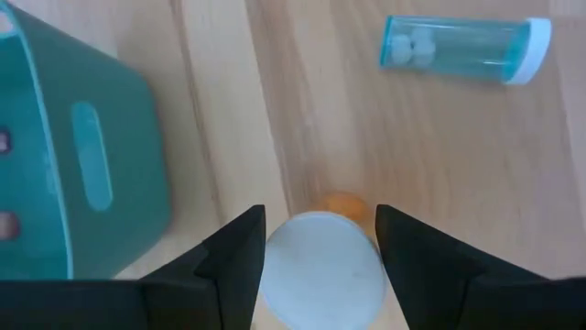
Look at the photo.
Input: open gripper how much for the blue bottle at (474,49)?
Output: 0.9 inches.
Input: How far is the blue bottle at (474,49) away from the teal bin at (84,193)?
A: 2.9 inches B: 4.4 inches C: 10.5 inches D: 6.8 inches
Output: D
